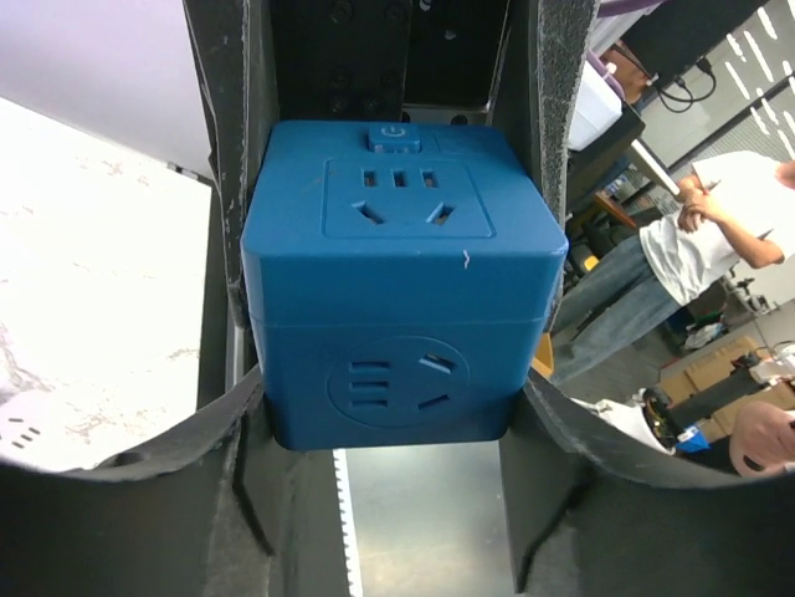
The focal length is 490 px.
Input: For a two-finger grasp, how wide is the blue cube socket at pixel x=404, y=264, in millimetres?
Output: Around 56 millimetres.
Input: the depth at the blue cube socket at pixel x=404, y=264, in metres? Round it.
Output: Around 0.08 metres.
